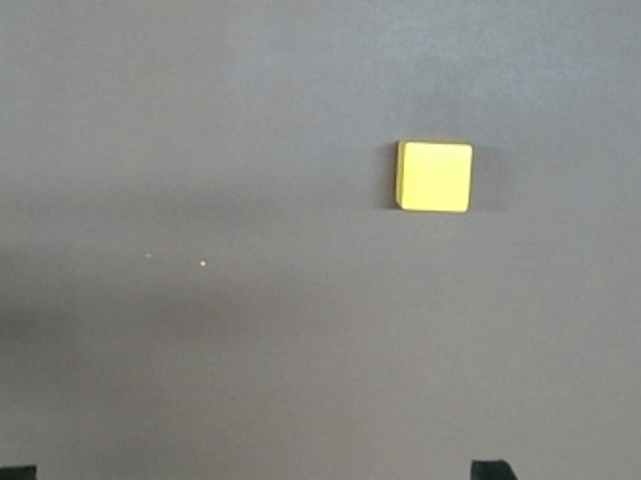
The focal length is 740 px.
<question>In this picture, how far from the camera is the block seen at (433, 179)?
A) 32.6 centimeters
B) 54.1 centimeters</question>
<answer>B</answer>
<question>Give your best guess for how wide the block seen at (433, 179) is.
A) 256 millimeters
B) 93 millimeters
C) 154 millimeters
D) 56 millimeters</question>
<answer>D</answer>
